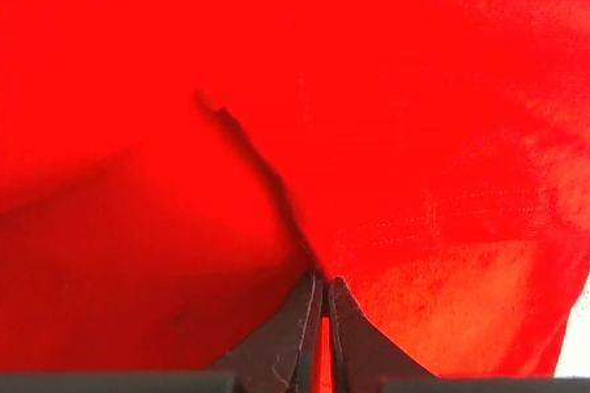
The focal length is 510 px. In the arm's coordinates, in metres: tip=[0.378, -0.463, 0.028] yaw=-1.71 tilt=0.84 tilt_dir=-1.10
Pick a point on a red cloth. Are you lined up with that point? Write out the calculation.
Red cloth: at (454, 77)
Where the gripper would land, going straight down: (319, 283)
Offset right in the picture ~ 0.048 m
Offset up in the picture ~ 0.054 m
Picture right, in the arm's axes = (cos(yaw), sin(yaw)) = (cos(-1.71), sin(-1.71)) = (-0.139, -0.990)
Picture up, in the arm's axes = (-sin(yaw), cos(yaw)) = (0.990, -0.139)
Move = offset right * picture right + offset up * picture up = 0.048 * (-0.139, -0.990) + 0.054 * (0.990, -0.139) = (0.047, -0.055) m
Target = tip + move = (0.378, -0.463) + (0.047, -0.055) = (0.425, -0.518) m
Distance to move = sqrt(0.047**2 + (-0.055)**2) = 0.072 m
Lined up (within 0.02 m)? 0.072 >= 0.02, so no
